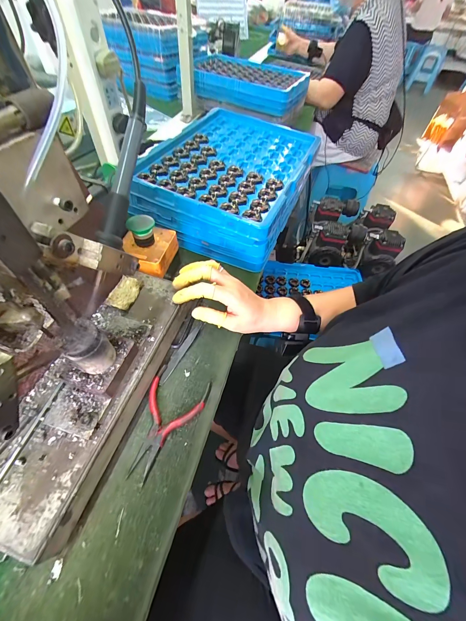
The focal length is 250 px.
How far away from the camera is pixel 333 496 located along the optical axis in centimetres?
18.4

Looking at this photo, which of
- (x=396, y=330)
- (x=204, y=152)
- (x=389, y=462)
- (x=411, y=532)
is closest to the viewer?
(x=411, y=532)

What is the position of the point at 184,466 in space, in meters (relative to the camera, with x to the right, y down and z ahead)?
(-0.053, 0.172, 0.276)

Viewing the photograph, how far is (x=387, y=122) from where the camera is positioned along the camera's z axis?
1188mm

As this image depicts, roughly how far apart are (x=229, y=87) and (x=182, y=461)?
3.174 ft

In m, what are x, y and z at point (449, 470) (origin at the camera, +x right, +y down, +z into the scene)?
(0.123, 0.091, 0.142)

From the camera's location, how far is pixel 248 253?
0.414 meters

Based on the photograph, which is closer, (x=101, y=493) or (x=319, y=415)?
(x=319, y=415)

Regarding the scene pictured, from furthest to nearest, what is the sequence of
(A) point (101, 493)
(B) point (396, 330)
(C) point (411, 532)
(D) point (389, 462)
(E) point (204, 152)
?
(E) point (204, 152) → (A) point (101, 493) → (B) point (396, 330) → (D) point (389, 462) → (C) point (411, 532)

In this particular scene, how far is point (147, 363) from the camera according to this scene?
29.1 centimetres

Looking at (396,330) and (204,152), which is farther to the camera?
(204,152)

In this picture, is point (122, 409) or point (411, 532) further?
point (122, 409)

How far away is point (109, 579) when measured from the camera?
0.224 meters

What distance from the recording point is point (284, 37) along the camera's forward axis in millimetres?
1271

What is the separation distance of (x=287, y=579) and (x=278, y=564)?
11 millimetres

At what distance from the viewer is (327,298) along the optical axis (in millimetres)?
398

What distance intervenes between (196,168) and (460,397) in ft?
1.604

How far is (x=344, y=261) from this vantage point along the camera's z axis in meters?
1.022

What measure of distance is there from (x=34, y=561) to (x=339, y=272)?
34.45 inches

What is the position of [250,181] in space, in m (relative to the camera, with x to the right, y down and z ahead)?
(0.032, -0.234, 0.457)

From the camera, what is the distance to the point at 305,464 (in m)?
0.211

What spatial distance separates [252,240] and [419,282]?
233mm
